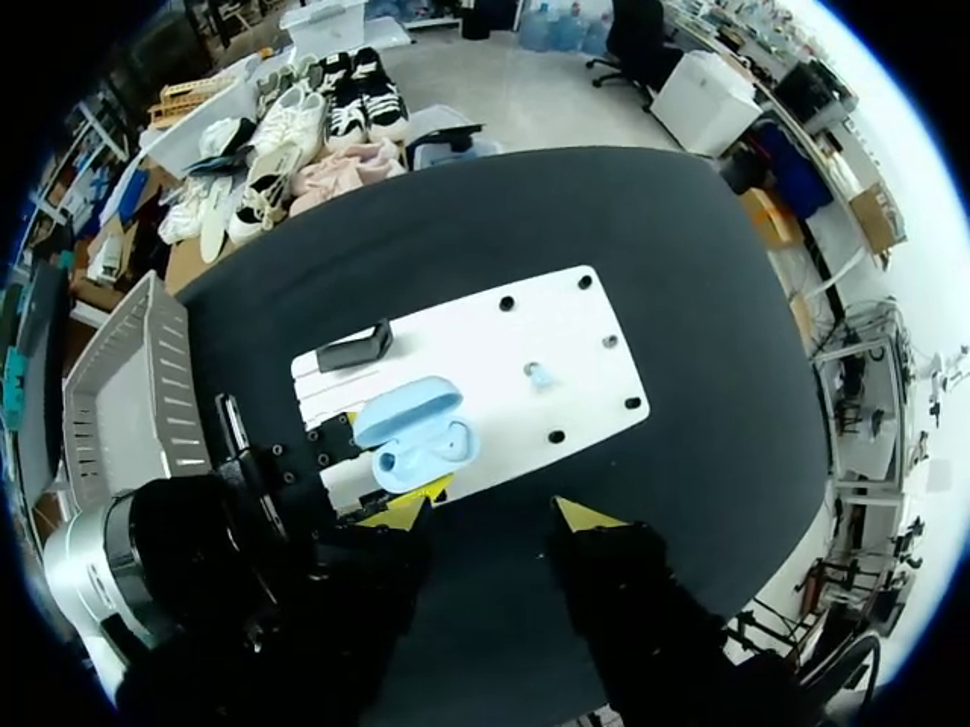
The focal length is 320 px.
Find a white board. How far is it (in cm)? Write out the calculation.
Location: (561, 326)
Edges: (437, 306), (502, 482)
Size in pixels = sqrt((502 - 437)^2 + (482 - 306)^2) = 188 px
Real size: about 15.9 cm
Distance from the camera = focal length * real size / size in pixels = 320 * 15.9 / 188 = 27.1 cm
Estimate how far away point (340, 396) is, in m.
0.249
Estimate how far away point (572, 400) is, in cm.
27.0
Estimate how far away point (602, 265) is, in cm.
30.3
